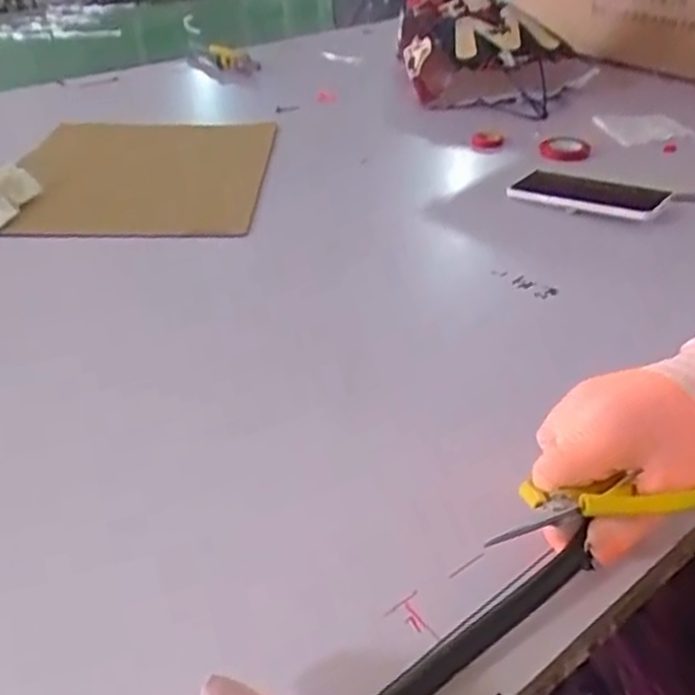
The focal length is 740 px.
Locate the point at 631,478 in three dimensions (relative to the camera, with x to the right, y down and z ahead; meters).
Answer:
(0.145, 0.067, 0.380)

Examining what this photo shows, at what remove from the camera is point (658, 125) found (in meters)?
0.987

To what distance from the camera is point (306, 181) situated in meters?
1.130

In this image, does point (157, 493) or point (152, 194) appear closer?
point (157, 493)

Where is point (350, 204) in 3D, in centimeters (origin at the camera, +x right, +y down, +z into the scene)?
(0.5, -23.2, 120.7)

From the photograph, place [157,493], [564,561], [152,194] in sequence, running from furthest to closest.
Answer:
[152,194]
[157,493]
[564,561]

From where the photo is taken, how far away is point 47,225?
83.7cm

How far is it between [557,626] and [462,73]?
36.20 inches

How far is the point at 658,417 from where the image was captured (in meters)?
0.373

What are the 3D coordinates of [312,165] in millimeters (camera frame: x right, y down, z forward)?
(-53, -280, 1138)

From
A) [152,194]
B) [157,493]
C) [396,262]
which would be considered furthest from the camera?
[396,262]

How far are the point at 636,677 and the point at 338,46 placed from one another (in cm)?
123.0

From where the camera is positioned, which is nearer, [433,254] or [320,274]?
[320,274]

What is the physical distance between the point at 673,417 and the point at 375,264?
0.917 metres

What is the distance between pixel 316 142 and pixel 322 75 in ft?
1.033

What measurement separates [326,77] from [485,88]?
1.254 feet

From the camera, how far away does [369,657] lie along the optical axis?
35.3cm

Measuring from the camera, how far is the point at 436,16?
1.189m

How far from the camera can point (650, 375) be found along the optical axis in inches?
15.51

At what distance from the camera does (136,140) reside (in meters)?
1.064

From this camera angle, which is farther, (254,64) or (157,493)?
(254,64)

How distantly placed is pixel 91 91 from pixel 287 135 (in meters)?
0.371

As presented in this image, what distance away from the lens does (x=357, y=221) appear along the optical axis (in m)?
1.231
